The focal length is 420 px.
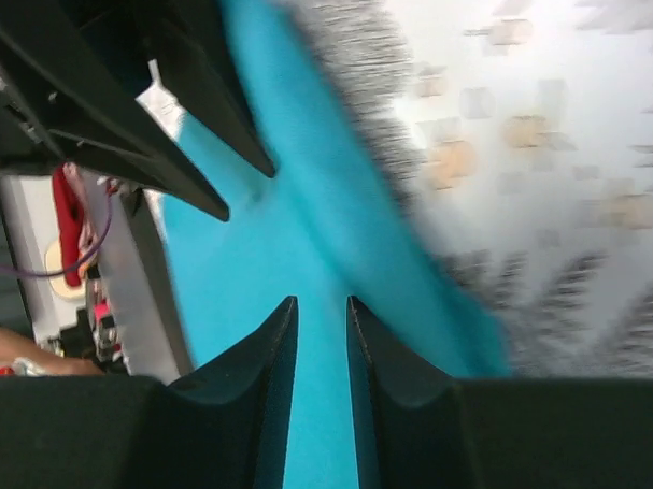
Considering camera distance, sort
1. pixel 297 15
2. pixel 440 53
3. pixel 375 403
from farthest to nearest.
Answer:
pixel 297 15, pixel 440 53, pixel 375 403

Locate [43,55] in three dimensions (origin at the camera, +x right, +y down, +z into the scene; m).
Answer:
(-0.089, -0.059, 0.132)

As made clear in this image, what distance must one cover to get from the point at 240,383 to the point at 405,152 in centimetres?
10.4

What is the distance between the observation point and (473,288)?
13.8 cm

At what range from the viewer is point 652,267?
9.7 cm

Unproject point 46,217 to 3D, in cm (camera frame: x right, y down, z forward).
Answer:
(-155.7, -15.0, 232.7)

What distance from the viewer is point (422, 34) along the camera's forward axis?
5.27 inches

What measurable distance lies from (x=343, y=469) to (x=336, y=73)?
176 mm

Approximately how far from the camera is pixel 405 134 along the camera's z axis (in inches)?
5.82

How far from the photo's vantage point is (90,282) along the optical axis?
2.886ft

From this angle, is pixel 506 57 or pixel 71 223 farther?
pixel 71 223

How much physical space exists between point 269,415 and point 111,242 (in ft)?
2.233

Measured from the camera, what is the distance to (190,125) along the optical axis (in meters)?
0.248

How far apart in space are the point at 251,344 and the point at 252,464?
1.45 inches

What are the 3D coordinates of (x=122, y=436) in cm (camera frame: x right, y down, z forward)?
(-1.5, 1.4, 3.1)

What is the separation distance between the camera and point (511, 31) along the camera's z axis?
0.366 ft

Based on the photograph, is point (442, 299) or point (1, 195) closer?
point (442, 299)

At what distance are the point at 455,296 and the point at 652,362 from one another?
0.056 meters

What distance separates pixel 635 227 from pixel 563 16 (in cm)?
5.3

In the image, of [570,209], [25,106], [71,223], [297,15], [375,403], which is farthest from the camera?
[71,223]

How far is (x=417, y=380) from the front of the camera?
0.248 feet

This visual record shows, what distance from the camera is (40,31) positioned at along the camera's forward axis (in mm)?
129

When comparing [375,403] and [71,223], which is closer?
[375,403]
